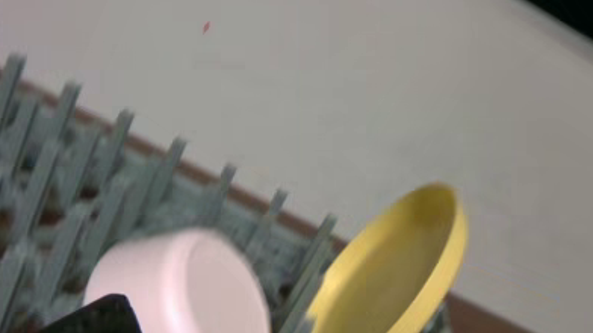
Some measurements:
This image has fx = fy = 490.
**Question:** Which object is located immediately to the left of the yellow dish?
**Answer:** The pale pinkish-white cup

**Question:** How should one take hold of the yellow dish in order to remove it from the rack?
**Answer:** Grip its rim and lift upward

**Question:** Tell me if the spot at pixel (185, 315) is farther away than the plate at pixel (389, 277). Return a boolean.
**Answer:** False

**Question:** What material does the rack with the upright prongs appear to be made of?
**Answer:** Grey plastic

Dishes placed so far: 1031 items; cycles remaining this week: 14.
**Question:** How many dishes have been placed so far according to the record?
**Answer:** 1031 items

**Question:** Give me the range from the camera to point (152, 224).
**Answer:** Around 18.5 inches.

